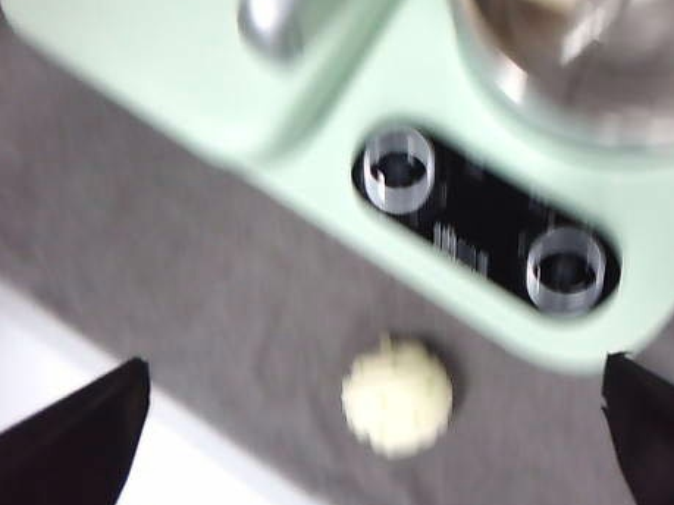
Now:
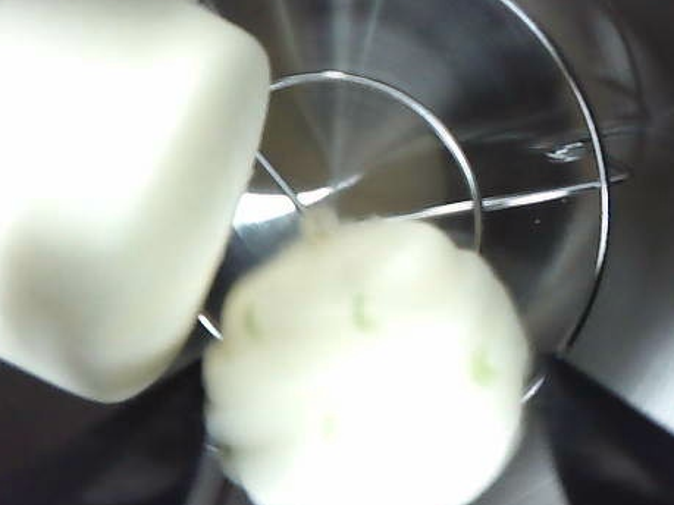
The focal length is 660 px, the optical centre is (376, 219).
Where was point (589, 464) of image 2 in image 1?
on the gripper
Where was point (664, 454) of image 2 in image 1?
on the gripper
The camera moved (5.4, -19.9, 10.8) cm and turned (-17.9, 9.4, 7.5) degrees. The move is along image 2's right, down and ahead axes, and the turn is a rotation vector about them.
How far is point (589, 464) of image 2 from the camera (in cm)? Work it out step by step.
In image 1: it moves with the camera, so can't triangulate
Estimated depth ≈ 10.0 cm
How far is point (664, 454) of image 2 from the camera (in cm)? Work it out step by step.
In image 1: it moves with the camera, so can't triangulate
Estimated depth ≈ 8.6 cm
